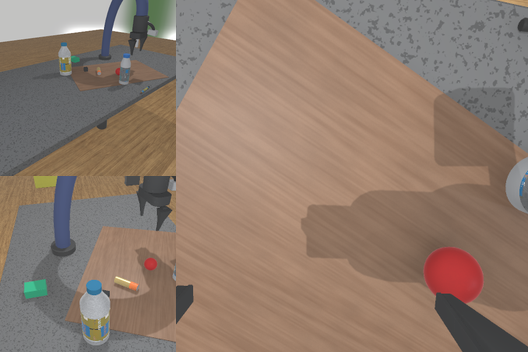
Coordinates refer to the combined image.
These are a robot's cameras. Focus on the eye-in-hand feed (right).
Could you estimate how far the surface at (491, 100) is from the camera? No need to be exact.
21 centimeters.
Could you estimate how far the ball at (453, 273) is from the camera? No need to be exact.
19 centimeters.
Could you estimate how far the surface at (386, 347) is from the camera? No need to be exact.
24 centimeters.
Could you estimate how far the surface at (347, 315) is from the camera? No need to be exact.
23 centimeters.
Could you estimate how far the surface at (520, 65) is from the camera? No need to be exact.
21 centimeters.
Could you estimate how far the surface at (446, 227) is from the camera? No need to be exact.
22 centimeters.
Quick one: depth of the surface at (367, 274)? No need to be exact.
22 centimeters.
